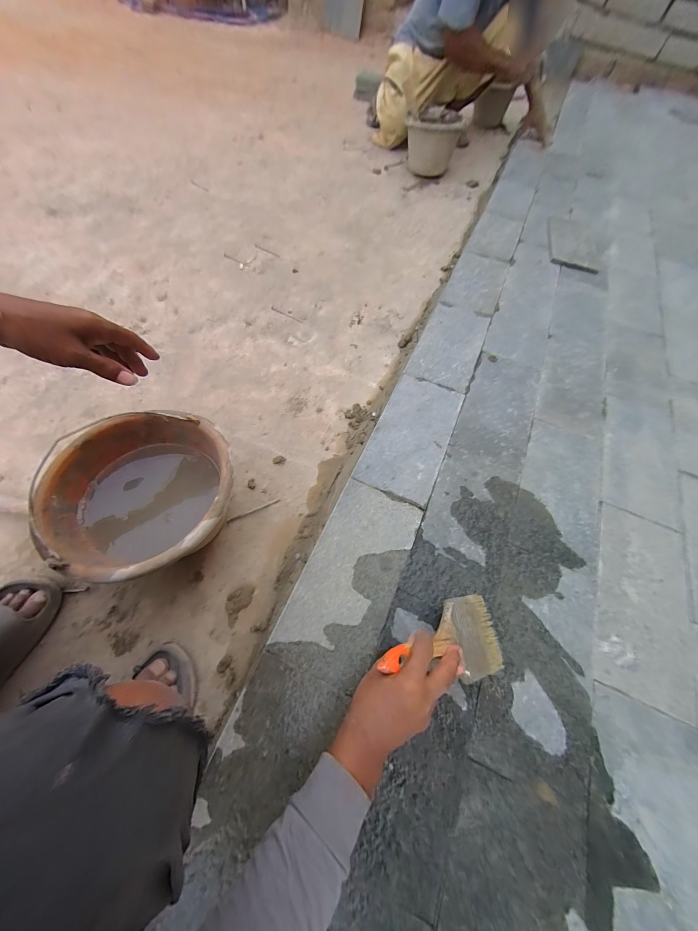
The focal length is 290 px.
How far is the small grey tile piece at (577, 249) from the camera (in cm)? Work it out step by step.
Opposite edges: (574, 220), (574, 270)
Real span ~ 16.4 cm
Apparent span = 270 - 220 = 50 px
Distance from the camera = focal length * real span / apparent span = 290 * 16.4 / 50 = 95.1 cm
